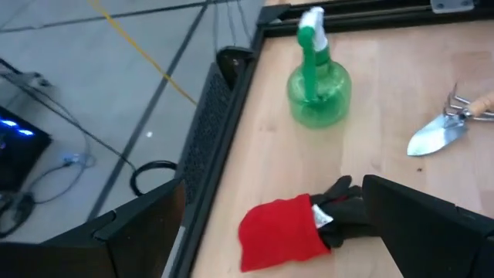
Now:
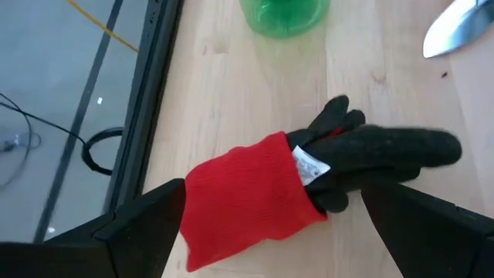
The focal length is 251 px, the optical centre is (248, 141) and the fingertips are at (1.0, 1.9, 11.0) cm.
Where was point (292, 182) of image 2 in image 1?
[310, 225]
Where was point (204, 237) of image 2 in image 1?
[255, 250]
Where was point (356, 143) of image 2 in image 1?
[351, 207]
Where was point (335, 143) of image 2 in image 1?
[338, 205]
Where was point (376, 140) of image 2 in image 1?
[360, 208]
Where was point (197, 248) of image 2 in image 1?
[249, 258]
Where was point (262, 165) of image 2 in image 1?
[293, 212]
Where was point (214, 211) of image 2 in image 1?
[263, 236]
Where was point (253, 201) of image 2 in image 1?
[286, 233]
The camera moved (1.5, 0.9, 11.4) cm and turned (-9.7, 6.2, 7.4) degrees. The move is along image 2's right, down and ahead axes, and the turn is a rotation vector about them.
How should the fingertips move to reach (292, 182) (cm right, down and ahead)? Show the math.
Same point in image 1: (310, 225)
Lens distortion: small
Corrected for the turn = (310, 225) rotated by (9.7, -6.2, -7.4) degrees = (287, 172)
Shift in y = 172 - 182 = -10 px
Pixels from centre = 172 - 141 = 31 px
Depth = (focal length * move down - pixels from centre * move ahead) / shift = (251 * 0.9 - 31 * 11.4) / (-10) = (225.9 - 353.4) / (-10) = -127.5 / (-10) = 12.8 cm
Right of the camera = (x - centre x) * depth / focal length = (292 - 248) * 12.8 / 251 = 2.2 cm
Down from the camera = (y - centre y) * depth / focal length = (182 - 141) * 12.8 / 251 = 2.1 cm
Offset = (right, down, depth) - fingertips = (2.2, 2.1, 12.8) - (1.0, 1.9, 11.0) = (1.2, 0.2, 1.8) cm
Between the fingers? no
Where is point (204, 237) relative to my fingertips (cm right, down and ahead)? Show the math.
Same point in image 1: (255, 250)
Lens distortion: small
Corrected for the turn = (255, 250) rotated by (9.7, -6.2, -7.4) degrees = (239, 203)
Shift in x = 239 - 204 = 35 px
Pixels from centre = 239 - 248 = -9 px
Depth = (focal length * move right - pixels from centre * move ahead) / shift = (251 * 1.5 - (-9) * 11.4) / 35 = (376.5 - (-102.6)) / 35 = 479.1 / 35 = 13.7 cm
Right of the camera = (x - centre x) * depth / focal length = (204 - 248) * 13.7 / 251 = -2.4 cm
Down from the camera = (y - centre y) * depth / focal length = (237 - 141) * 13.7 / 251 = 5.2 cm
Offset = (right, down, depth) - fingertips = (-2.4, 5.2, 13.7) - (1.0, 1.9, 11.0) = (-3.4, 3.3, 2.7) cm
Between the fingers? no
